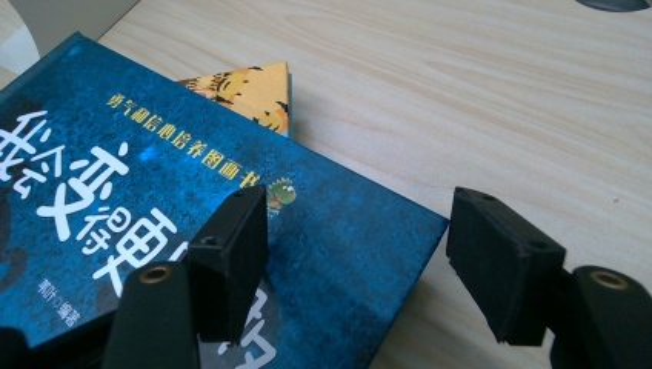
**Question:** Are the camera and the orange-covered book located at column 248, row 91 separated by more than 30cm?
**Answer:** no

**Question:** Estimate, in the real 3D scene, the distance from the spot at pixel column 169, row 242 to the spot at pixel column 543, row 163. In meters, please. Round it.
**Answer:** approx. 0.15m

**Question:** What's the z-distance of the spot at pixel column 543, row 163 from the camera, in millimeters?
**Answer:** approx. 142mm

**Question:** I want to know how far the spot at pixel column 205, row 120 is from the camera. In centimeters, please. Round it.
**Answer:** approx. 13cm

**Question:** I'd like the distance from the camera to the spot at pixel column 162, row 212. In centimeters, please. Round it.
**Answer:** approx. 11cm

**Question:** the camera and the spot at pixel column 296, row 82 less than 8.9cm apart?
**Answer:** no

